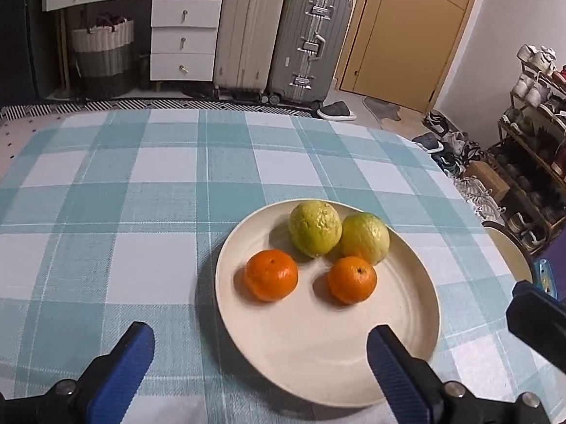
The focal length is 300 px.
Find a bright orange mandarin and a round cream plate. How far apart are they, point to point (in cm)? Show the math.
Bright orange mandarin: at (269, 271), depth ≈ 23.8 cm
Round cream plate: at (305, 341), depth ≈ 22.7 cm
Difference in the image plane ≈ 6.3 cm
Depth difference = 23.8 − 22.7 = 1.1 cm
Straight-line distance = √(difference in the image plane² + depth difference²) = √(6.3² + 1.1²) = 6.4 cm
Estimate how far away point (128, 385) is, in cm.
8.7
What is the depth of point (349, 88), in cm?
235.7
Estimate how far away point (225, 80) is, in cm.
160.9
